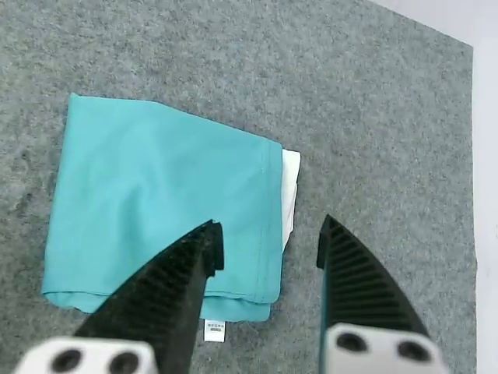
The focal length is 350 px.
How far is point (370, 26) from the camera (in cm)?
41.2
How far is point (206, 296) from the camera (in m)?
0.246
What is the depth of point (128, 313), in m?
0.087
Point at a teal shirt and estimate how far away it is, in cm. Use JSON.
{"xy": [156, 203], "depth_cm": 25.2}
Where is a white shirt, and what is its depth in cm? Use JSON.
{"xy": [291, 186], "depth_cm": 31.2}
